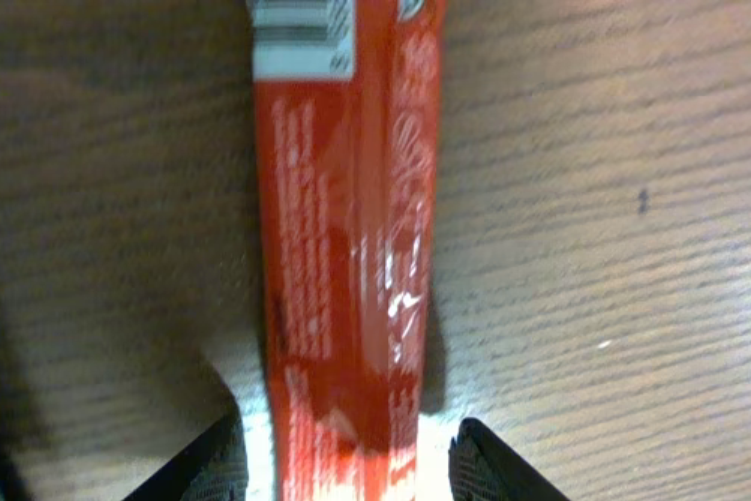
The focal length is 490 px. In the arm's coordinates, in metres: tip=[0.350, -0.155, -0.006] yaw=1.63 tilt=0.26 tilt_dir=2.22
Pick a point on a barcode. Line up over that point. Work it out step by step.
Barcode: at (305, 29)
Where the gripper would land: (339, 443)
Gap right in the image ≈ -0.007 m
Gap up in the image ≈ 0.072 m
Image right, in the arm's axes = (cos(yaw), sin(yaw)) = (cos(1.63), sin(1.63)) = (-0.059, 0.998)
Image up, in the arm's axes = (-sin(yaw), cos(yaw)) = (-0.998, -0.059)
Move = gap right · image right + gap up · image up = -0.007 · (-0.059, 0.998) + 0.072 · (-0.998, -0.059) = (-0.071, -0.011) m
Target = tip + move = (0.350, -0.155) + (-0.071, -0.011) = (0.279, -0.166) m
Distance to move = √((-0.071)² + (-0.011)²) = 0.072 m
Lined up already (within 0.02 m)? 0.072 ≥ 0.02, so no
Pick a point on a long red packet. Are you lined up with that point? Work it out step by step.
Long red packet: at (345, 51)
Where the gripper would land: (339, 443)
Gap right in the image ≈ -0.002 m
Gap up in the image ≈ 0.069 m
Image right, in the arm's axes = (cos(yaw), sin(yaw)) = (cos(1.63), sin(1.63)) = (-0.059, 0.998)
Image up, in the arm's axes = (-sin(yaw), cos(yaw)) = (-0.998, -0.059)
Move = gap right · image right + gap up · image up = -0.002 · (-0.059, 0.998) + 0.069 · (-0.998, -0.059) = (-0.069, -0.006) m
Target = tip + move = (0.350, -0.155) + (-0.069, -0.006) = (0.281, -0.161) m
Distance to move = √((-0.069)² + (-0.006)²) = 0.069 m
Lined up (within 0.02 m)? 0.069 ≥ 0.02, so no
